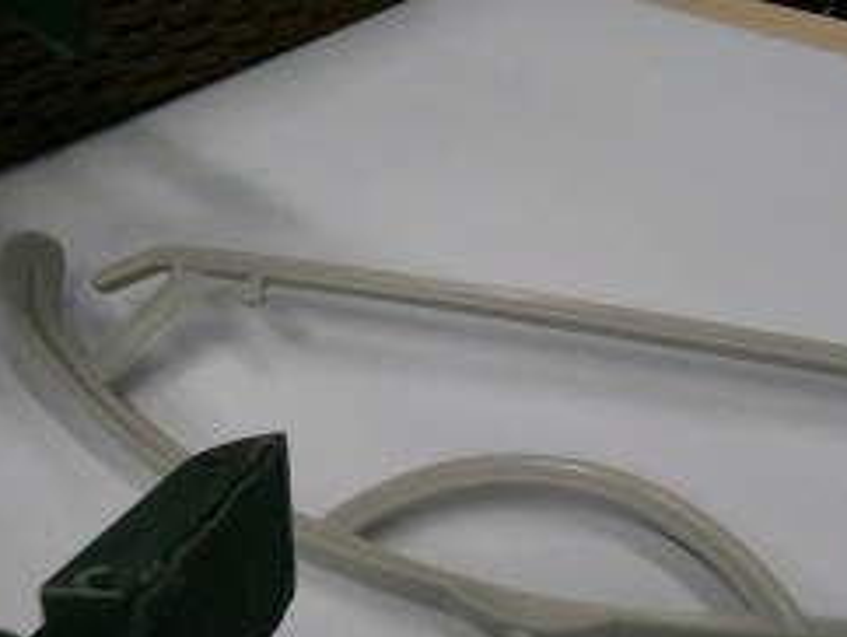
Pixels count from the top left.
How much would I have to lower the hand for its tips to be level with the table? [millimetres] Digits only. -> 83
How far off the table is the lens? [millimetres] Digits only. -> 171
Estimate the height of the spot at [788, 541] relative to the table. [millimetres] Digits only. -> 0
